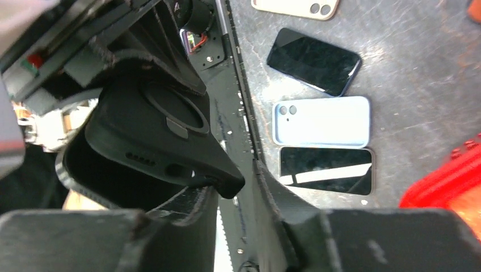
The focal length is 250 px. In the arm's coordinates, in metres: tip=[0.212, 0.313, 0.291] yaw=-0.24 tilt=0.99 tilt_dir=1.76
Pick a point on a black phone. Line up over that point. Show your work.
Black phone: pixel (326, 169)
Spot straight below the gripper: (236, 165)
Offset right in the picture ≈ -0.008 m (measured parallel to the ground, though from here the point appears right of the landing spot)
Offset up in the picture ≈ -0.042 m
Picture right, in the arm's axes = (cos(yaw), sin(yaw)) = (cos(-0.24), sin(-0.24)) = (0.971, -0.238)
Picture up, in the arm's axes = (-sin(yaw), cos(yaw)) = (0.238, 0.971)
Move = offset right * picture right + offset up * picture up = -0.008 * (0.971, -0.238) + (-0.042) * (0.238, 0.971) = (-0.018, -0.039) m
New position = tip + move = (0.212, 0.313) + (-0.018, -0.039) = (0.194, 0.274) m
Length of the move = sqrt((-0.018)^2 + (-0.039)^2) = 0.043 m
Lined up already (within 0.02 m)? 0.043 >= 0.02, so no
